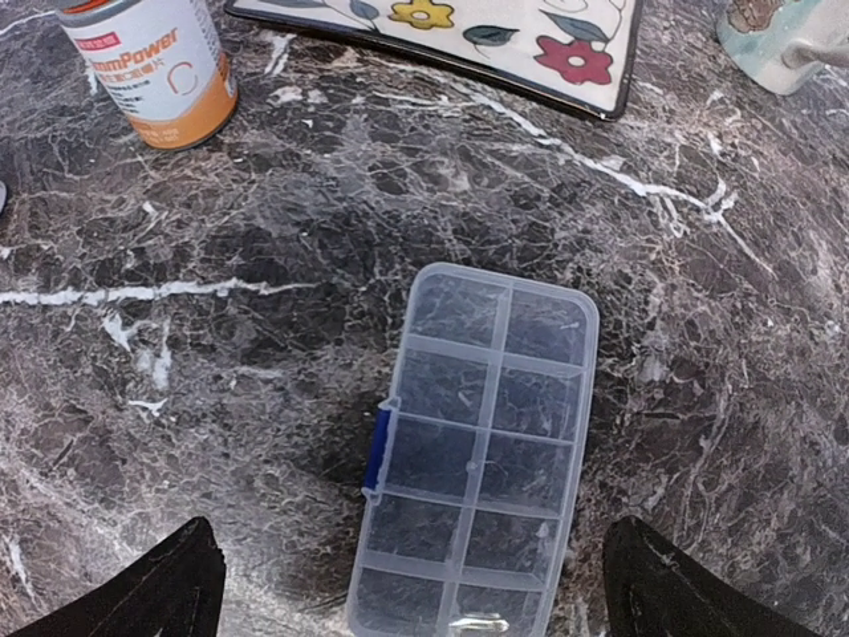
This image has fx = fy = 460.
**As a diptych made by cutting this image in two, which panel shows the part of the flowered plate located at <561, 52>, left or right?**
Right

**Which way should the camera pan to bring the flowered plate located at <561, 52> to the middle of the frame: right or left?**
Right

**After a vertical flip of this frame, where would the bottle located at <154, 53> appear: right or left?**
Left

